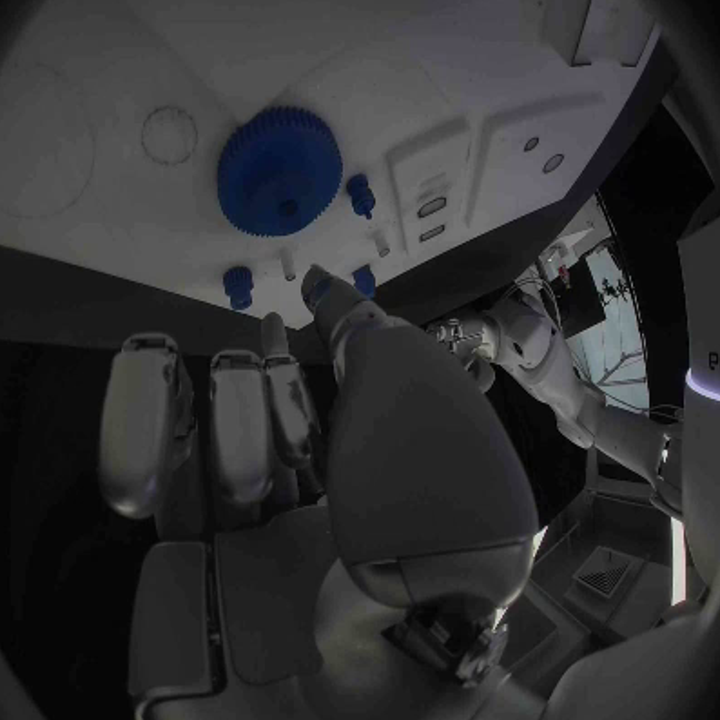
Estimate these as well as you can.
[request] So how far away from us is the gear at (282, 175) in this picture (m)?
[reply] About 0.091m.
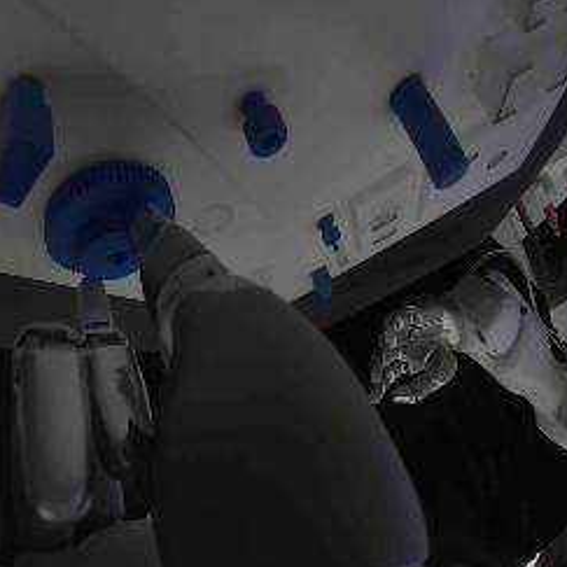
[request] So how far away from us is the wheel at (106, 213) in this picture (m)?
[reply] About 0.116m.
